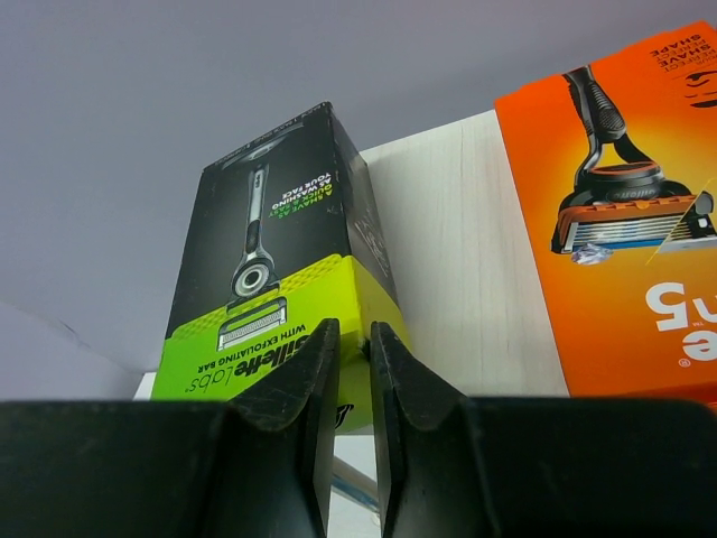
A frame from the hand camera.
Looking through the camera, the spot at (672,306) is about one hundred forty millimetres away.
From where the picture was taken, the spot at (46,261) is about five hundred seventy-eight millimetres away.
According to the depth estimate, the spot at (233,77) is three hundred twenty-one millimetres from the camera.
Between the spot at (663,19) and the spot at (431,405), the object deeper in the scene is the spot at (663,19).
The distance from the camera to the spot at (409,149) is two hundred ninety-five millimetres.
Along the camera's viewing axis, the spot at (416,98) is three hundred twelve millimetres out.
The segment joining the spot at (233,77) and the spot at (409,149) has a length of one hundred forty-one millimetres.
